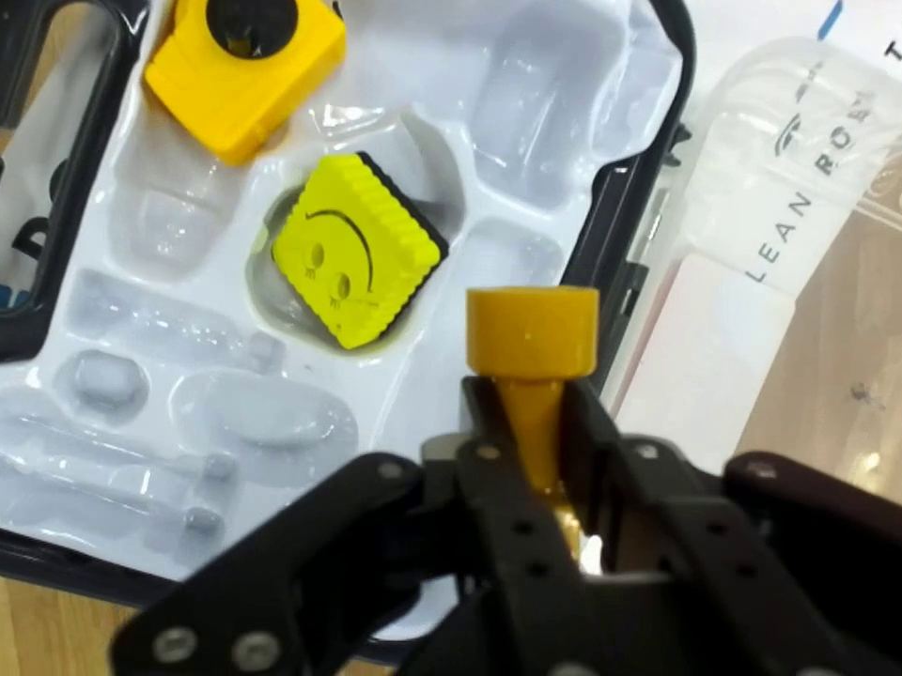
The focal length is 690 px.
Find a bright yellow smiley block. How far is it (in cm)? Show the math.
Pixel: (361, 247)
Edges: (302, 193), (404, 305)
Size in pixels = √((404 − 302)² + (305 − 193)²) = 151 px
Physical size ≈ 5.1 cm
Distance from the camera = focal length × physical size ÷ size in pixels = 690 × 5.1 ÷ 151 = 23.3 cm
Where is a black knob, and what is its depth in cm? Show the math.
Pixel: (265, 36)
Edges: (209, 29), (295, 29)
Size in pixels = 295 − 209 = 86 px
Physical size ≈ 2.7 cm
Distance from the camera = focal length × physical size ÷ size in pixels = 690 × 2.7 ÷ 86 = 21.7 cm
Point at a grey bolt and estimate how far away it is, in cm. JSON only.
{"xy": [256, 646], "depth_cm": 8.5}
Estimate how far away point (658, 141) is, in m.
0.27
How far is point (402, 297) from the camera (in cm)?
22.9
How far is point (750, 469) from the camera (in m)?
0.12
